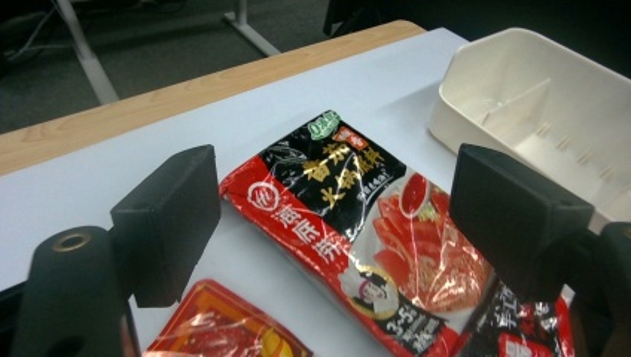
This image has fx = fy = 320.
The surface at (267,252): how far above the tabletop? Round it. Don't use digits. zero inches
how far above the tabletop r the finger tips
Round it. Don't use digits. six inches
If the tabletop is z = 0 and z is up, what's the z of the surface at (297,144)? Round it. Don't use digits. one inch
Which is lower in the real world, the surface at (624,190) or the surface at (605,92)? the surface at (624,190)
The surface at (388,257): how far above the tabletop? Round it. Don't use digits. one inch
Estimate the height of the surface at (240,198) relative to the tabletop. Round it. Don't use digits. one inch
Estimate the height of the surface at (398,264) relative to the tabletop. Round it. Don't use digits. one inch
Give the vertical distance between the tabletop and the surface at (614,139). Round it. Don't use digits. two inches
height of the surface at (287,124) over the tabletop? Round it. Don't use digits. zero inches
